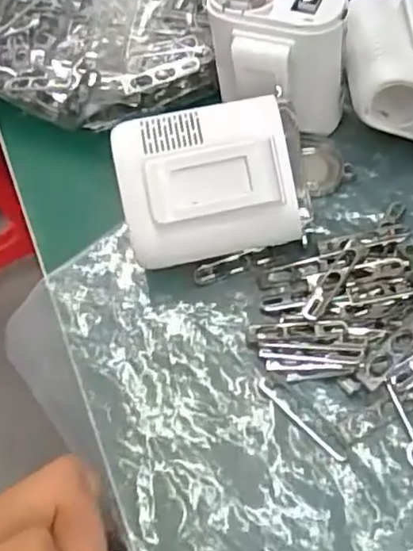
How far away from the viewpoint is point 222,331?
284mm

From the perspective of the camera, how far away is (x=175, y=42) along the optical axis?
33.0 centimetres

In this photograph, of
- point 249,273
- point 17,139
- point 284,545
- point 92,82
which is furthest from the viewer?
point 17,139

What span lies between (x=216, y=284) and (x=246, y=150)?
0.068m

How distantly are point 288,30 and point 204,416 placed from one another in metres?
0.170

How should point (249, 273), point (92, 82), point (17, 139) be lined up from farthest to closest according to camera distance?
point (17, 139) > point (92, 82) > point (249, 273)

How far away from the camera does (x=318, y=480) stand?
249 millimetres

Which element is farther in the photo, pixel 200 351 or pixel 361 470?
pixel 200 351

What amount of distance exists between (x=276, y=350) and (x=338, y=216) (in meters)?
0.077

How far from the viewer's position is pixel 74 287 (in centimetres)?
30.5

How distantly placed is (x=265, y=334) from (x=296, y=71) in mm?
121

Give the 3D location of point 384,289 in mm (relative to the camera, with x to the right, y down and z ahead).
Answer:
(78, 6, 273)

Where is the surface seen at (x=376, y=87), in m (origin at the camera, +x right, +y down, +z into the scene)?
(0.079, -0.087, 0.278)

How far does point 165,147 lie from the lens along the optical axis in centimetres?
26.9

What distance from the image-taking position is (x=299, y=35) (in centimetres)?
26.8

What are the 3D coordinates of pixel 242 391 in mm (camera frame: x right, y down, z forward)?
(15, 47, 269)

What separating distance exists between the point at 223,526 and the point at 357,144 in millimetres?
192

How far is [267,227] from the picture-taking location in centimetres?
27.9

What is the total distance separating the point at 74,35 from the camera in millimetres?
342

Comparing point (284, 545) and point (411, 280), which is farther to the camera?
point (411, 280)

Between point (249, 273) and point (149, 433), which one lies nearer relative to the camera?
point (149, 433)

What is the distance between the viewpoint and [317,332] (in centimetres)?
27.0

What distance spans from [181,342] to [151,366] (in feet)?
0.051
